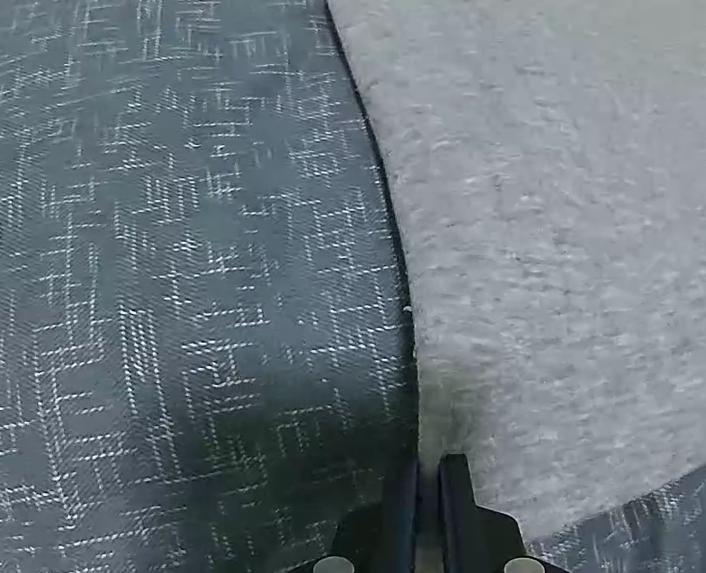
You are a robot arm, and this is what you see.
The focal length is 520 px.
1. Depth order question: does the blue bedspread @ 42,259 come after the grey sweater @ 591,159 going away from the camera?
No
2. Looking at this photo, is the spot at 434,14 or the spot at 508,364 farther from where the picture was taken?
The spot at 434,14
3. Estimate depth: the spot at 52,283.
~146 millimeters
4. Find the distance between the spot at 206,397 and the camera.
~147 millimeters
5. Tell me the distance from the camera to the spot at 536,23.
~220 millimeters
6. Checking: how far is the spot at 562,203 from my camera right now?
~186 millimeters
7. need distance the blue bedspread @ 42,259 to the grey sweater @ 591,159
~210 millimeters
